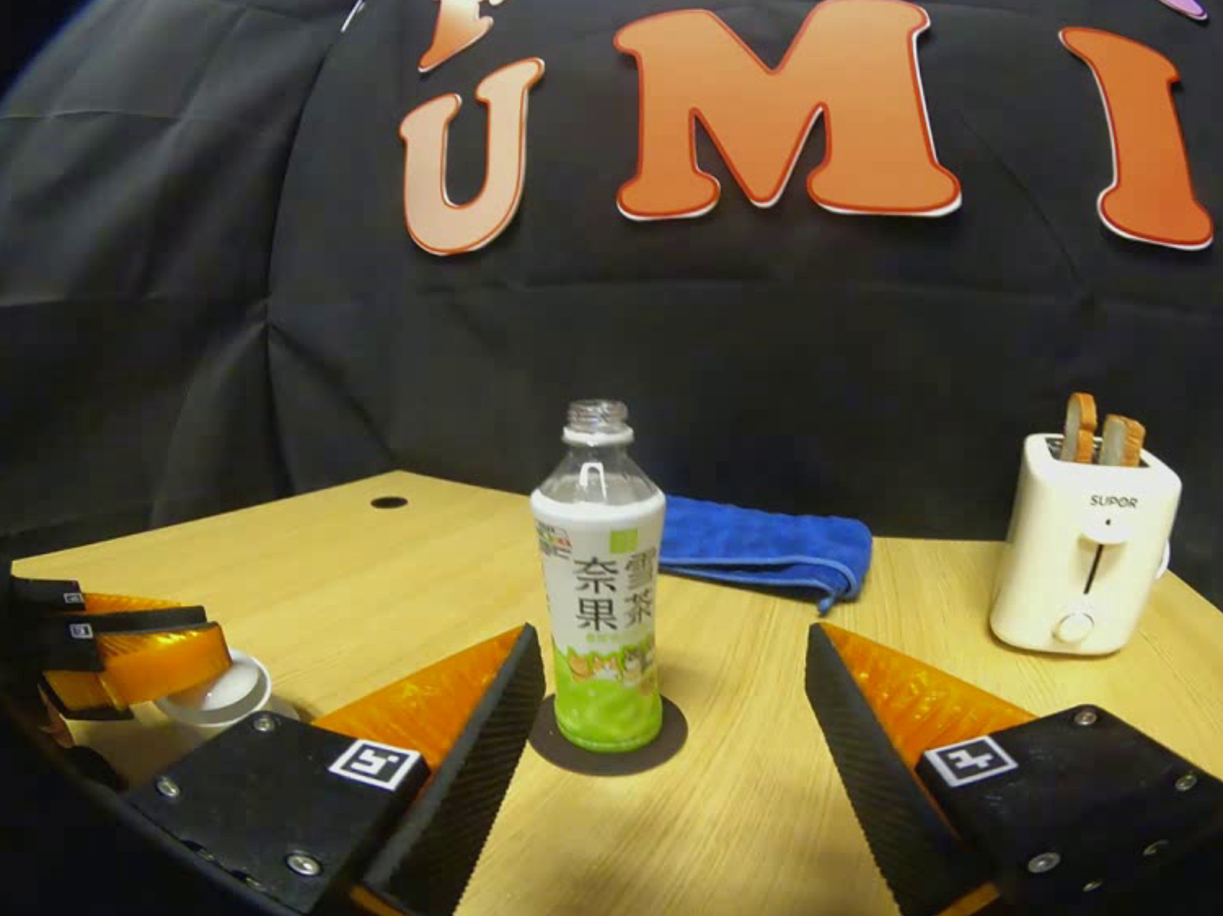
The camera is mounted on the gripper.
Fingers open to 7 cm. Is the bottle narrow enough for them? Yes.
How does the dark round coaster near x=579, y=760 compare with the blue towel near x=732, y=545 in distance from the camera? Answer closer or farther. closer
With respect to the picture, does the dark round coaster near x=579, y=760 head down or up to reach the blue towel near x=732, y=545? up
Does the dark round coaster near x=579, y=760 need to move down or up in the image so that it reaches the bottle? up
